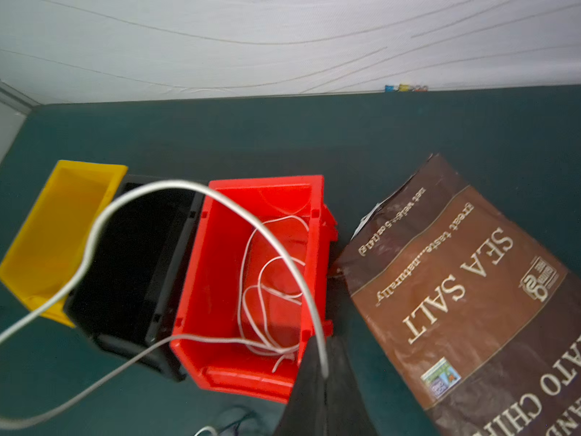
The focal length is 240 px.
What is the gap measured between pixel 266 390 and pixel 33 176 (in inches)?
23.56

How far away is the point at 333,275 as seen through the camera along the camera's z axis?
0.844 feet

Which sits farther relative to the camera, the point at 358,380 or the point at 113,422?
the point at 113,422

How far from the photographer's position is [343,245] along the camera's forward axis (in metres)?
0.273

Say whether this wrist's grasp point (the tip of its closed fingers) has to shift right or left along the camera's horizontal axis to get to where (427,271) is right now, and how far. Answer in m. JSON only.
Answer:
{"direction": "right", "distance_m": 0.114}

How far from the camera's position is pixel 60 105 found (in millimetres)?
598

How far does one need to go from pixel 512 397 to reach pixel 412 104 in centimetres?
30.4

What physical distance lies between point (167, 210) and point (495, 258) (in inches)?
15.14

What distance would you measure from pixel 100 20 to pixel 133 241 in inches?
13.59

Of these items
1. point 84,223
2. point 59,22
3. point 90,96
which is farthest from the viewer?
point 90,96

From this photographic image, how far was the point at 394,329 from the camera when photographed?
8.40 inches

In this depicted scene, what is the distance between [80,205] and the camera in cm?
37.2

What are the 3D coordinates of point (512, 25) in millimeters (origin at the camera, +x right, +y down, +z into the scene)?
(236, -192, 227)

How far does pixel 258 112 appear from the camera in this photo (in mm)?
396

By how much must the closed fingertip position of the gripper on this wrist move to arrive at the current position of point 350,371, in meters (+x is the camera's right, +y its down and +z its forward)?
(0.006, -0.005, -0.021)

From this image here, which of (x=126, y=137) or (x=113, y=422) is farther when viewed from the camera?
(x=126, y=137)

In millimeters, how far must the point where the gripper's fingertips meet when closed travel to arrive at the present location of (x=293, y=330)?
172

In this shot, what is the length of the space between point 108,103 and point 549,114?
735mm

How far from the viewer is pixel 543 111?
24.6 cm

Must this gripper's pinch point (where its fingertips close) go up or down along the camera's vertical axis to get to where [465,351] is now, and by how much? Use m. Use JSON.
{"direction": "down", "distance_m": 0.054}

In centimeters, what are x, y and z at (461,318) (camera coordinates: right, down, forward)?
(14.5, 7.9, 19.2)

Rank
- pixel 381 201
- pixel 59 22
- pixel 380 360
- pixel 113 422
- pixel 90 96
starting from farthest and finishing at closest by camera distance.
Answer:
pixel 90 96, pixel 59 22, pixel 113 422, pixel 381 201, pixel 380 360

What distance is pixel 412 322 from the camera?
20.8 centimetres

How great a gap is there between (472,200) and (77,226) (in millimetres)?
489

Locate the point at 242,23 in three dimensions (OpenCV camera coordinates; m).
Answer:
(-0.063, -0.246, 0.336)

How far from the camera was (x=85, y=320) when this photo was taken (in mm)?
289
